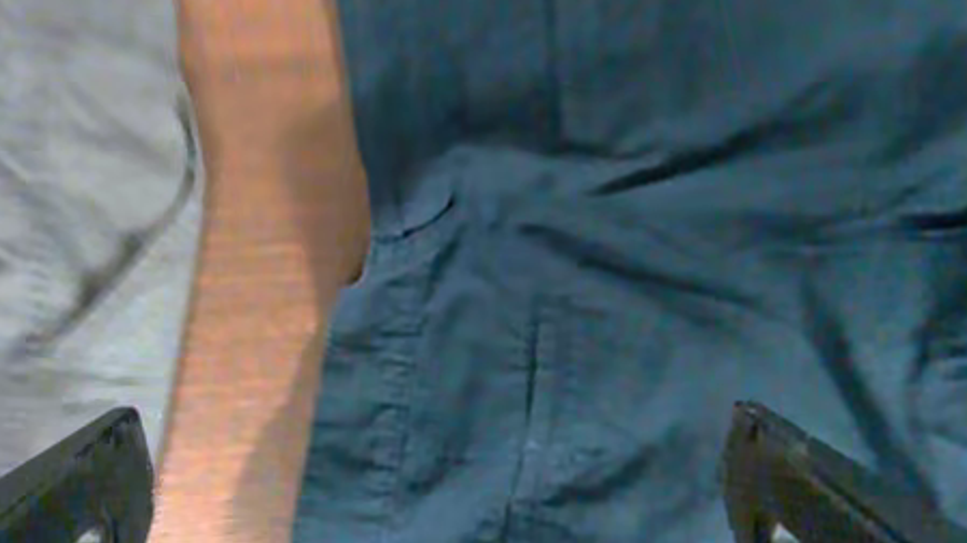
For someone standing behind the camera and looking the same way, is the fabric @ (737, 29) to their left or right?
right

Does dragging the fabric @ (737, 29) rightward take it away from the middle of the image?
yes

